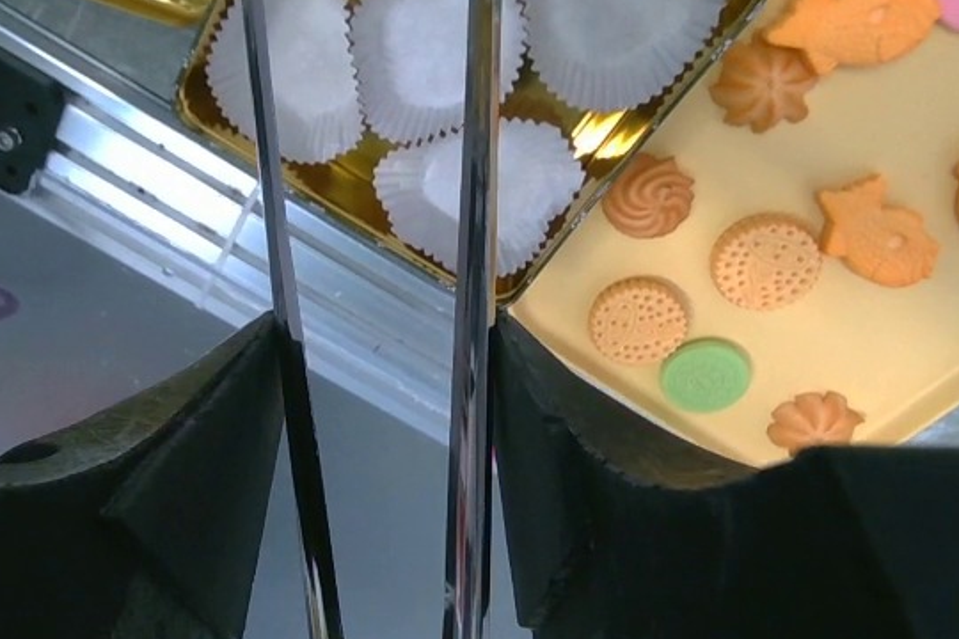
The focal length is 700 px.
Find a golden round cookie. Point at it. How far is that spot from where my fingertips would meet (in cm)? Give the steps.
Where the fingertips would meet: at (386, 329), depth ≈ 14.9 cm
Golden round cookie: at (636, 322), depth ≈ 34.7 cm
Ahead = object depth − fingertip depth = 34.7 − 14.9 = 19.8 cm
Right of the fingertips ≈ 11.7 cm
Down from the fingertips ≈ 2.1 cm
Distance = √(ahead² + right² + down²) = √(19.8² + 11.7² + 2.1²) = 23.1 cm
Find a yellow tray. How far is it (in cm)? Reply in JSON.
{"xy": [869, 343], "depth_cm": 34.6}
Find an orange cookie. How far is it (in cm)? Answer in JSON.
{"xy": [766, 260], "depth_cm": 32.4}
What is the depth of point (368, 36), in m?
0.284
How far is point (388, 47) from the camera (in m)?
0.290
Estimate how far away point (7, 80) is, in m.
0.340
